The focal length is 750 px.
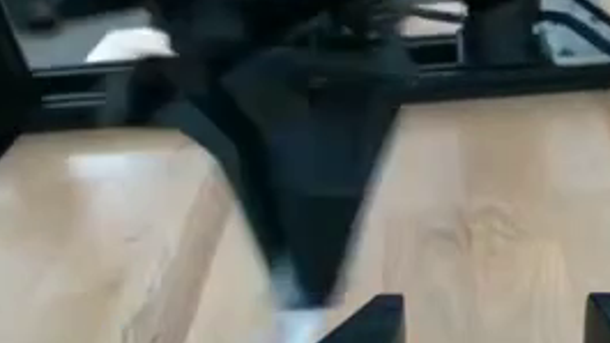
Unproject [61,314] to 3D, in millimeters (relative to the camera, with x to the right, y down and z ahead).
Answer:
(-123, 74, 402)

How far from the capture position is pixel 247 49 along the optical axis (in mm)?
225

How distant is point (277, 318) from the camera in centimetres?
36.8

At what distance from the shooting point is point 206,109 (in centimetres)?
23.7

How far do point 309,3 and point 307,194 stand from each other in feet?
0.18

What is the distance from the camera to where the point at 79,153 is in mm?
546

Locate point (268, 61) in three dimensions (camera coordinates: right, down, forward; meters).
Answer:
(-0.009, -0.031, 0.215)

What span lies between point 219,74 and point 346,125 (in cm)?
4.1

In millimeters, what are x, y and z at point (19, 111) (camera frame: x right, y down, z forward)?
(-203, -43, 579)

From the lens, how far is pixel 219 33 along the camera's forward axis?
22.9 cm

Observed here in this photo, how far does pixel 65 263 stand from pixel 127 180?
0.08 metres

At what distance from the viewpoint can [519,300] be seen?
346 millimetres

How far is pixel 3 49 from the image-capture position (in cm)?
55.6

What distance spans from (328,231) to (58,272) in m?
0.25

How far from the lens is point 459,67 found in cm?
51.7

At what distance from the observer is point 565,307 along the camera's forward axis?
0.34 metres
